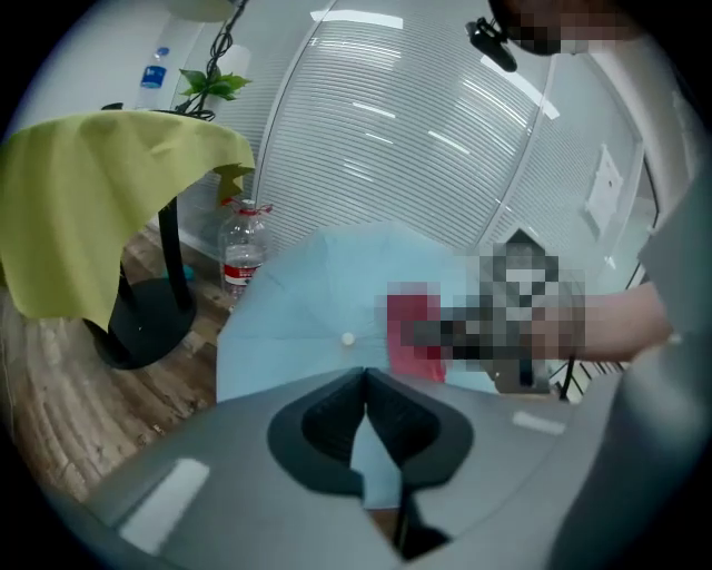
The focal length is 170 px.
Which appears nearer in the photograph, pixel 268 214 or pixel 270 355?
pixel 270 355

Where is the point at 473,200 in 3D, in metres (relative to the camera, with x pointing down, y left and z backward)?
(-0.383, -0.528, -0.639)

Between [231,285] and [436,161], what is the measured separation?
1113mm

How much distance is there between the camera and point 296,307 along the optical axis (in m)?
0.351

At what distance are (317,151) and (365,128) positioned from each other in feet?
0.777

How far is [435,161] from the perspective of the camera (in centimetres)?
59.3

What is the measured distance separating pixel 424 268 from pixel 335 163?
2.076 ft

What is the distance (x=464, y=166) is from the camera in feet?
1.889

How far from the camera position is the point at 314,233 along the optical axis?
1.672 ft

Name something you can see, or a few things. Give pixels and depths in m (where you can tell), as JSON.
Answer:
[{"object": "water bottle", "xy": [239, 251]}, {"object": "umbrella", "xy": [324, 302], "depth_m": 0.343}]

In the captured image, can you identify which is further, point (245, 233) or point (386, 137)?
point (245, 233)

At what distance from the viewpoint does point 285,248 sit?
0.909 metres

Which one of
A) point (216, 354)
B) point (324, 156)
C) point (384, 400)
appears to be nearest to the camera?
point (384, 400)

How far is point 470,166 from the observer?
569mm

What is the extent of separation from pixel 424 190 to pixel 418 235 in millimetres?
341

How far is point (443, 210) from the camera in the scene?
0.691 m

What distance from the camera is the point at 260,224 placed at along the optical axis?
0.710 meters

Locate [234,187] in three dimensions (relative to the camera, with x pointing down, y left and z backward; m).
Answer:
(-0.413, 0.532, -0.563)
